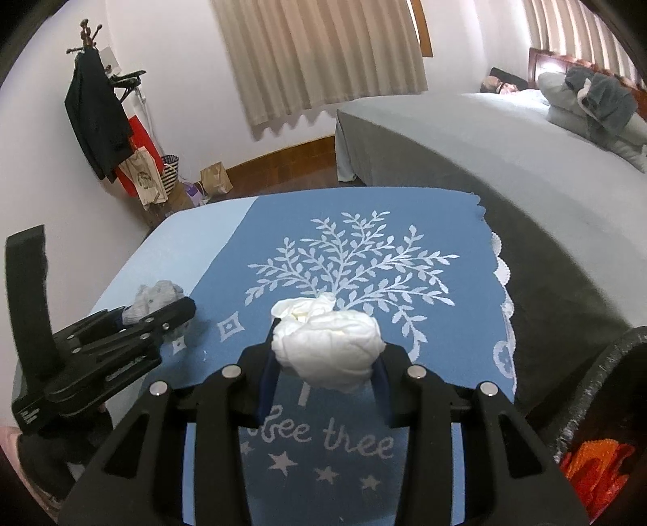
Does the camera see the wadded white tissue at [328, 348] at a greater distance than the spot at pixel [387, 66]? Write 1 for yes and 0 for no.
0
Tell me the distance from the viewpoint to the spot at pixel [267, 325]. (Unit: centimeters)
~21 centimeters
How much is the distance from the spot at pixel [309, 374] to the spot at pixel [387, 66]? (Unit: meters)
~2.22 meters
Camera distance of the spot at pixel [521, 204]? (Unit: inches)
~14 inches
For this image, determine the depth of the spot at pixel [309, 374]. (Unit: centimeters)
~9 centimeters
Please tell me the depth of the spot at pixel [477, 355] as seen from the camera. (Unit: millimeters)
~144 millimeters
